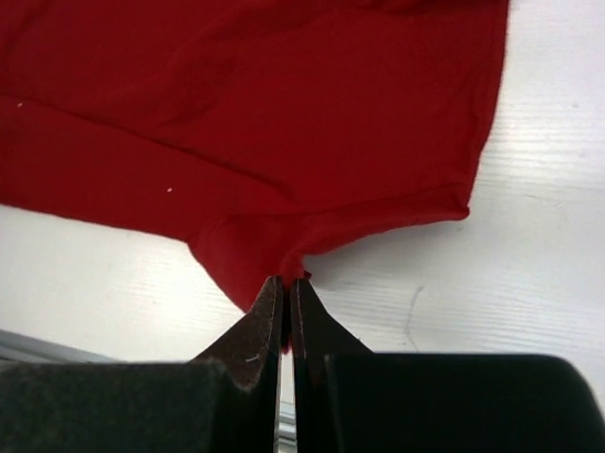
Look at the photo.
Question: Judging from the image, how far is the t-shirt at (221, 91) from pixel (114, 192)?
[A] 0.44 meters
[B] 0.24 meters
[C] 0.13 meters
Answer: C

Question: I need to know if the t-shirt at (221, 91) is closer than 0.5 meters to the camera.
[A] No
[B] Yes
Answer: B

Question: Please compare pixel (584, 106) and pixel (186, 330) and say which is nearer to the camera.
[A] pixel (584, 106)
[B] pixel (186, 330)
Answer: A

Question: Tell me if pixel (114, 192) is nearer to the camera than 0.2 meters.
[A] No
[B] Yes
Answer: A

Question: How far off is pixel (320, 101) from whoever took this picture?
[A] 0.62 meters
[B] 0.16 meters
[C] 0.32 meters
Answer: C

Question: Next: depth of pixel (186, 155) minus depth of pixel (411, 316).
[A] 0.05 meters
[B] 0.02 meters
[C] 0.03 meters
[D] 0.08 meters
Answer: A

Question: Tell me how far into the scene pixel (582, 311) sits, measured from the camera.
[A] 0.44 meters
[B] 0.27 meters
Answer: B

